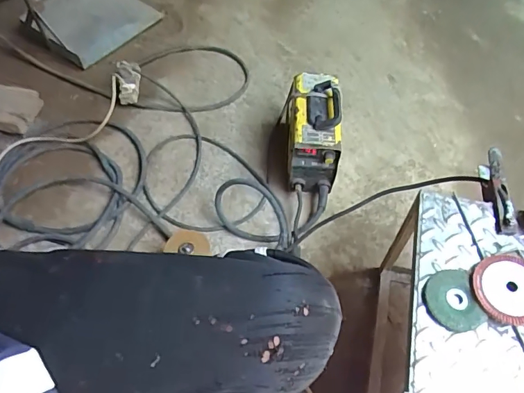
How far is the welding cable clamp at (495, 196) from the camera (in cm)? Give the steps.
Edge pixels: (489, 148), (509, 235)
Real span ≈ 14.5 cm
Span in pixels = √((509 - 489)² + (235 - 148)²) = 89 px
Focal length ≈ 440 px
Distance from the camera = focal length · real span / span in pixels = 440 · 14.5 / 89 = 71.7 cm
